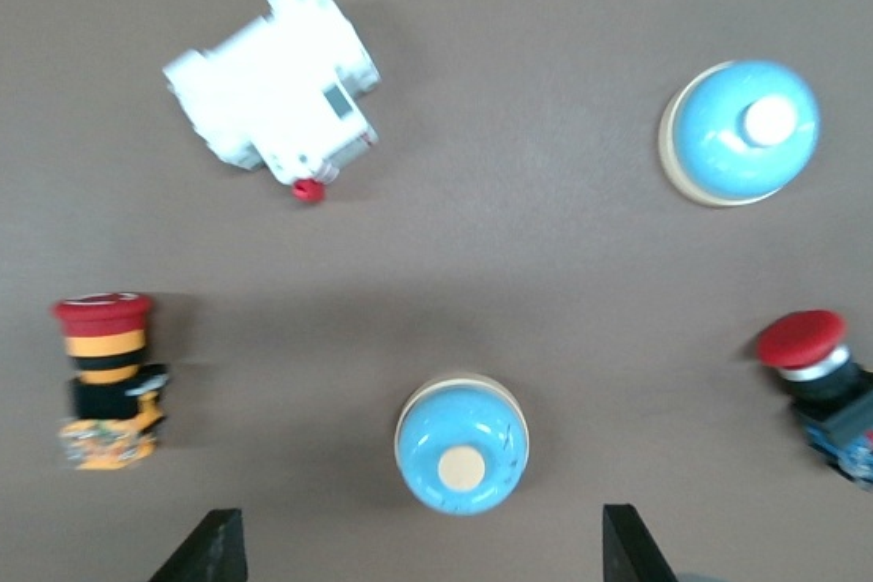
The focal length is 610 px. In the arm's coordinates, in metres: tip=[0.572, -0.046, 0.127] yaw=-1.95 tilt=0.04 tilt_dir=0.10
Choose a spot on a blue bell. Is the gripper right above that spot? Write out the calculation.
Blue bell: at (463, 447)
Where the gripper would land: (440, 413)
Gap right in the image: about 0.010 m
Gap up in the image: about -0.013 m
Image right, in the arm's axes = (cos(yaw), sin(yaw)) = (cos(-1.95), sin(-1.95)) = (-0.370, -0.929)
Image up, in the arm's axes = (-sin(yaw), cos(yaw)) = (0.929, -0.370)
Move = gap right * image right + gap up * image up = 0.010 * (-0.370, -0.929) + (-0.013) * (0.929, -0.370) = (-0.016, -0.004) m
New position = tip + move = (0.572, -0.046) + (-0.016, -0.004) = (0.556, -0.050) m
Distance to move = sqrt((-0.016)^2 + (-0.004)^2) = 0.016 m
Lined up (within 0.02 m)? 0.016 < 0.02, so yes
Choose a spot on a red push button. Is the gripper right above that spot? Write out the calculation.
Red push button: at (835, 384)
Where the gripper would land: (440, 413)
Gap right in the image: about 0.174 m
Gap up in the image: about 0.011 m
Image right, in the arm's axes = (cos(yaw), sin(yaw)) = (cos(-1.95), sin(-1.95)) = (-0.370, -0.929)
Image up, in the arm's axes = (-sin(yaw), cos(yaw)) = (0.929, -0.370)
Move = gap right * image right + gap up * image up = 0.174 * (-0.370, -0.929) + 0.011 * (0.929, -0.370) = (-0.054, -0.166) m
New position = tip + move = (0.572, -0.046) + (-0.054, -0.166) = (0.518, -0.212) m
Distance to move = sqrt((-0.054)^2 + (-0.166)^2) = 0.175 m
Lined up (within 0.02 m)? 0.175 >= 0.02, so no
